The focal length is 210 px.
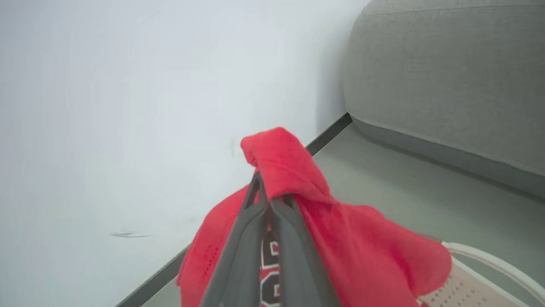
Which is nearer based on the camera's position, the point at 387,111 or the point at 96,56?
the point at 96,56

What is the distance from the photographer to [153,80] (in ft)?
1.007

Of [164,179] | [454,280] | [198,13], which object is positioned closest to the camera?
[454,280]

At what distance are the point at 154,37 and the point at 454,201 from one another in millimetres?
600

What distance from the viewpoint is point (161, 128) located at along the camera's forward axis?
34.1 centimetres

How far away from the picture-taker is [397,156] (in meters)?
0.522

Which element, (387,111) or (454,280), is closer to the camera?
(454,280)

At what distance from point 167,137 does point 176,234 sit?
224 mm

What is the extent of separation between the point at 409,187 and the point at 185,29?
1.722 feet

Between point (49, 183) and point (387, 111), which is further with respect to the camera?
point (387, 111)

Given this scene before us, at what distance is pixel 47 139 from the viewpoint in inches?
10.23

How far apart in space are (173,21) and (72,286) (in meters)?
0.488

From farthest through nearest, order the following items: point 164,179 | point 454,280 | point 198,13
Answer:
point 164,179, point 198,13, point 454,280

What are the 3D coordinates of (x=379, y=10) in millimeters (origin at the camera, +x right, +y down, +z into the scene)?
(193, -246, 364)

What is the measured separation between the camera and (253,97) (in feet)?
1.372

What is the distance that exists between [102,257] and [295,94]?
499mm

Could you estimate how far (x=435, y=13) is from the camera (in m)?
0.292

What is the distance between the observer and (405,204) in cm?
42.7

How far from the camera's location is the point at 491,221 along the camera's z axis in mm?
356

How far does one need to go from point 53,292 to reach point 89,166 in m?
0.255

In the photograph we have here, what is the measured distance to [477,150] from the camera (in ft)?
1.089

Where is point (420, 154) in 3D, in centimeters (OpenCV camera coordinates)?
(33.8, 1.5, 46.3)

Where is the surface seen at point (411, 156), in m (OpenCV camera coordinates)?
(0.345, 0.021, 0.508)
